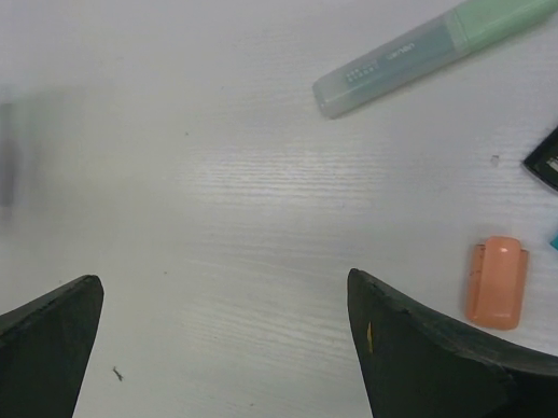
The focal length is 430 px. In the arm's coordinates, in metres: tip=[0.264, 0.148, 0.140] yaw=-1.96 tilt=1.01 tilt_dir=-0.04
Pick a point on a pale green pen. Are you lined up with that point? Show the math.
Pale green pen: at (524, 0)
Going straight down, the gripper lands at: (325, 266)
Gap right in the picture ≈ 0.103 m
Gap up in the picture ≈ 0.121 m
Picture right, in the arm's axes = (cos(yaw), sin(yaw)) = (cos(-1.96), sin(-1.96)) = (-0.379, -0.925)
Picture up, in the arm's axes = (-sin(yaw), cos(yaw)) = (0.925, -0.379)
Move = gap right × picture right + gap up × picture up = 0.103 × (-0.379, -0.925) + 0.121 × (0.925, -0.379) = (0.073, -0.141) m
Target = tip + move = (0.264, 0.148) + (0.073, -0.141) = (0.337, 0.007) m
Length of the move = √(0.073² + (-0.141)²) = 0.159 m
Lined up (within 0.02 m)? 0.159 ≥ 0.02, so no
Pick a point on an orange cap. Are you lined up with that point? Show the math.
Orange cap: at (500, 261)
Going straight down, the gripper lands at: (325, 266)
Gap right in the picture ≈ 0.089 m
Gap up in the picture ≈ 0.003 m
Picture right, in the arm's axes = (cos(yaw), sin(yaw)) = (cos(-1.96), sin(-1.96)) = (-0.379, -0.925)
Picture up, in the arm's axes = (-sin(yaw), cos(yaw)) = (0.925, -0.379)
Move = gap right × picture right + gap up × picture up = 0.089 × (-0.379, -0.925) + 0.003 × (0.925, -0.379) = (-0.031, -0.083) m
Target = tip + move = (0.264, 0.148) + (-0.031, -0.083) = (0.233, 0.065) m
Length of the move = √((-0.031)² + (-0.083)²) = 0.089 m
Lined up (within 0.02 m)? 0.089 ≥ 0.02, so no
